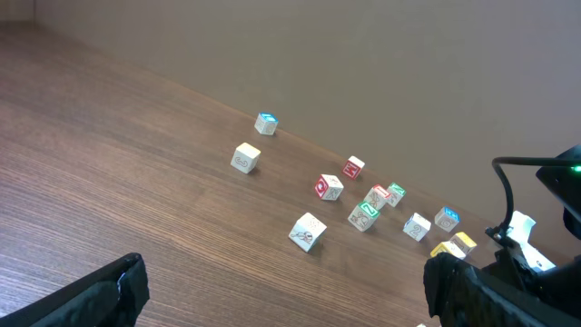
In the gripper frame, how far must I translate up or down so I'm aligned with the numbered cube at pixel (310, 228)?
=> 148 mm down.
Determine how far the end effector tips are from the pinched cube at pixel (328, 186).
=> 361 mm.
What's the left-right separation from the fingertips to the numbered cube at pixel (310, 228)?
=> 22 mm to the right.
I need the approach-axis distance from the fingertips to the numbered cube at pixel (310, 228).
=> 207 mm.
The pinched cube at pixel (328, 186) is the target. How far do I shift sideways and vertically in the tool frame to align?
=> 56 mm to the right, 157 mm down.
